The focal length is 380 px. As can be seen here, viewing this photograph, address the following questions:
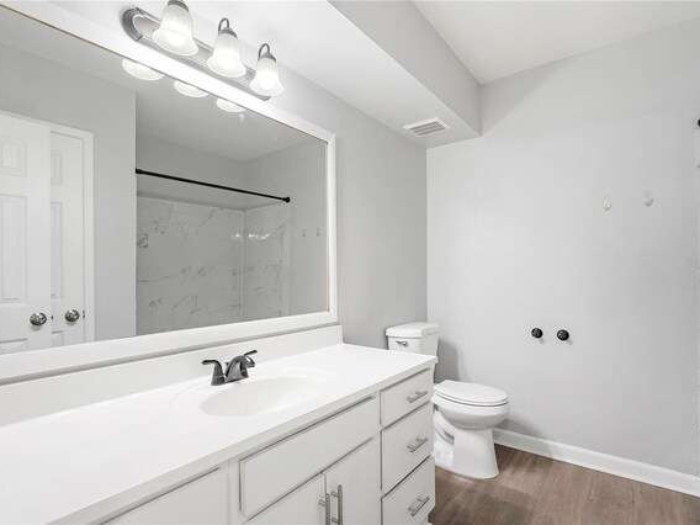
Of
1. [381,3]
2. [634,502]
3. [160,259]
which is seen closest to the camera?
[160,259]

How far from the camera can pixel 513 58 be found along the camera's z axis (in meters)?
2.42

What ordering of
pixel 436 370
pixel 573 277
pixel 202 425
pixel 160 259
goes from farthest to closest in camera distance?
pixel 436 370, pixel 573 277, pixel 160 259, pixel 202 425

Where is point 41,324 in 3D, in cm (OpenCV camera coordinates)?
(-87, 17, 104)

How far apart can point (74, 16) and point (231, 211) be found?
0.77 metres

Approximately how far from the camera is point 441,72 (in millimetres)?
2169

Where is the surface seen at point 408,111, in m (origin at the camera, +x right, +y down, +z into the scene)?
(0.34, -0.89, 2.26)

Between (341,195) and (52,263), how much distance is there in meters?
1.36

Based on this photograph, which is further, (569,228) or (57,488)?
(569,228)

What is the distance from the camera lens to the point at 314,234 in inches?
75.8

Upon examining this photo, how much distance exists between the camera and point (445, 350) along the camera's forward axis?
281cm

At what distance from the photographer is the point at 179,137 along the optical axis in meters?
1.42

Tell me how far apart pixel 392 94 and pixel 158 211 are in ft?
4.47

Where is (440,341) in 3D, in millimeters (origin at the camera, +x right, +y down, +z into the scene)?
(667, 588, 2837)

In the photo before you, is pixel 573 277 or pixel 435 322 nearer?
pixel 573 277

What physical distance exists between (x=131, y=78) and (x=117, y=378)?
38.7 inches

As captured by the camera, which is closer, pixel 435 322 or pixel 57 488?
pixel 57 488

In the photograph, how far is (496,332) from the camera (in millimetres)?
2618

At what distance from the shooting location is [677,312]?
206cm

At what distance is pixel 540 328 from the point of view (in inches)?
96.7

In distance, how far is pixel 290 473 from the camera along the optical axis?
0.99 m

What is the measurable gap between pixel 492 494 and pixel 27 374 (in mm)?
2102

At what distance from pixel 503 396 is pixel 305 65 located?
2015 millimetres
